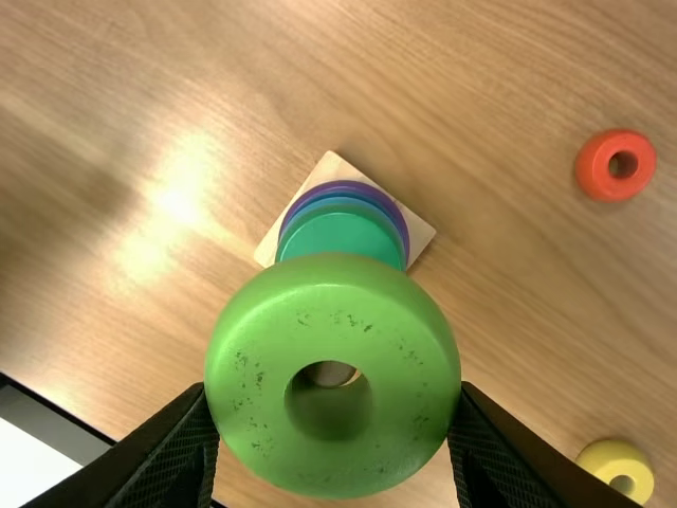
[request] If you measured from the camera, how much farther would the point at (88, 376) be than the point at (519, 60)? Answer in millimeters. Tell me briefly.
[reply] by 50 millimetres
